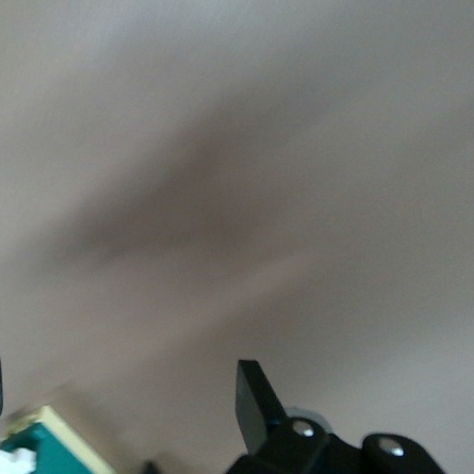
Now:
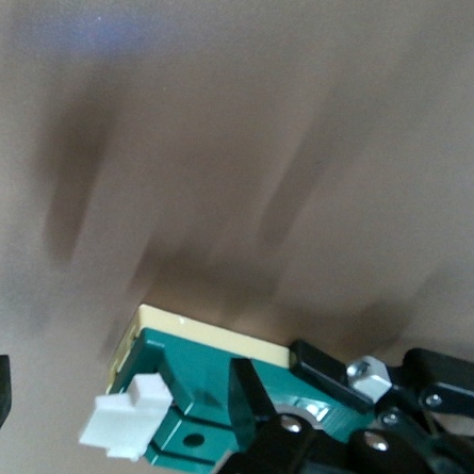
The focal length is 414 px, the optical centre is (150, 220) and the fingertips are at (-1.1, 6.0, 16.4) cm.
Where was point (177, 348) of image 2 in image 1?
[50, 444]
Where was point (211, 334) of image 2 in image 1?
[73, 442]
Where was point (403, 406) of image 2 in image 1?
out of view
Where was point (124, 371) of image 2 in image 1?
[16, 435]
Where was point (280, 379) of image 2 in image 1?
out of view
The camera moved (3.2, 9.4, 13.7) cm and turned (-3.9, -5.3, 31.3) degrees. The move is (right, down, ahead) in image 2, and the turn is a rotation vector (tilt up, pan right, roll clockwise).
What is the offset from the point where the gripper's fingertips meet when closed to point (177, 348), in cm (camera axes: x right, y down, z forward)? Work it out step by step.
In image 1: (50, 444)
Lens distortion: small
Corrected for the turn = (50, 444) rotated by (3.9, 5.3, -31.3) degrees = (208, 417)
Shift in y = 417 - 348 = 69 px
Pixels from centre = 417 - 220 = 197 px
Depth = (focal length · move down - pixels from centre · move ahead) / shift = (414 · 9.4 - 197 · 13.7) / 69 = (3891.6 - 2698.9) / 69 = 1192.7 / 69 = 17.3 cm
Right of the camera = (x - centre x) · depth / focal length = (177 - 150) · 17.3 / 414 = 1.1 cm
Down from the camera = (y - centre y) · depth / focal length = (348 - 220) · 17.3 / 414 = 5.3 cm
From the fingertips = (right, down, depth) - fingertips = (1.1, 5.3, 17.3) - (-1.1, 6.0, 16.4) = (2.2, -0.7, 0.9) cm
Would closing now pinch that exact spot? maybe
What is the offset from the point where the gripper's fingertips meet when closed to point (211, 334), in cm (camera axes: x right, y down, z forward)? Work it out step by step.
In image 1: (73, 442)
Lens distortion: small
Corrected for the turn = (73, 442) rotated by (3.9, 5.3, -31.3) degrees = (226, 406)
Shift in y = 406 - 334 = 72 px
Pixels from centre = 406 - 220 = 186 px
Depth = (focal length · move down - pixels from centre · move ahead) / shift = (414 · 9.4 - 186 · 13.7) / 72 = (3891.6 - 2548.2) / 72 = 1343.4 / 72 = 18.7 cm
Right of the camera = (x - centre x) · depth / focal length = (211 - 150) · 18.7 / 414 = 2.8 cm
Down from the camera = (y - centre y) · depth / focal length = (334 - 220) · 18.7 / 414 = 5.1 cm
From the fingertips = (right, down, depth) - fingertips = (2.8, 5.1, 18.7) - (-1.1, 6.0, 16.4) = (3.9, -0.9, 2.3) cm
Would closing now pinch that exact spot? no
